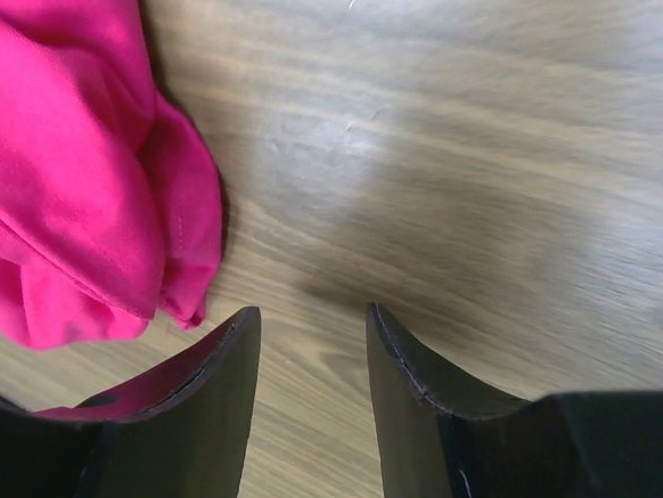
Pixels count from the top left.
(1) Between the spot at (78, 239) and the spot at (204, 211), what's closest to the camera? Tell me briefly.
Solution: The spot at (78, 239), by the look of it.
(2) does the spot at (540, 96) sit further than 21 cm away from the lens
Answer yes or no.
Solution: No.
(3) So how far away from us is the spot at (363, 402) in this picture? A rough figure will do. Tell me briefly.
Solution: It's about 18 cm away.
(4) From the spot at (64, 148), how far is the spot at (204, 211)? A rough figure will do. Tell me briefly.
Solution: Approximately 5 cm.
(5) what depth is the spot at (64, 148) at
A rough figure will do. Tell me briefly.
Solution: Around 12 cm.
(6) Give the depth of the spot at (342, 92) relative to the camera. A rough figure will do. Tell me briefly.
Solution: Roughly 13 cm from the viewpoint.
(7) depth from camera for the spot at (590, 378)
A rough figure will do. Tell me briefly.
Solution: Maybe 13 cm.
